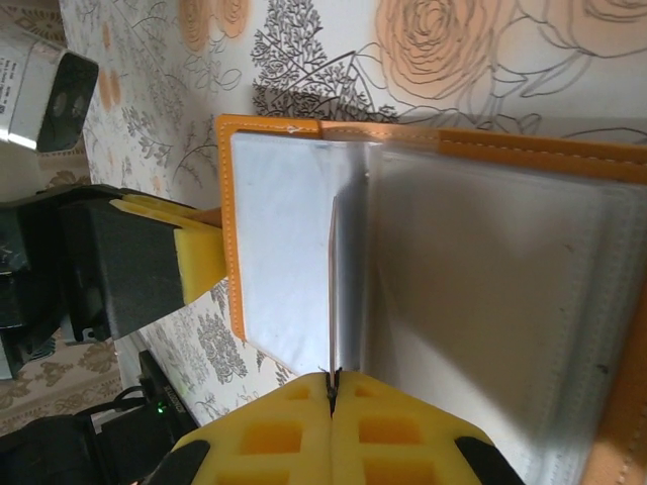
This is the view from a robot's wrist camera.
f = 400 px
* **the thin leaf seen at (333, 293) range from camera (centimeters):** 12.5
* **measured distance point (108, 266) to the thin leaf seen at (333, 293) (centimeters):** 10.0
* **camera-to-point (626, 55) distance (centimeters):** 7.1
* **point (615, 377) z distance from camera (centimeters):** 7.5
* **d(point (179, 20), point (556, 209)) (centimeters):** 21.4
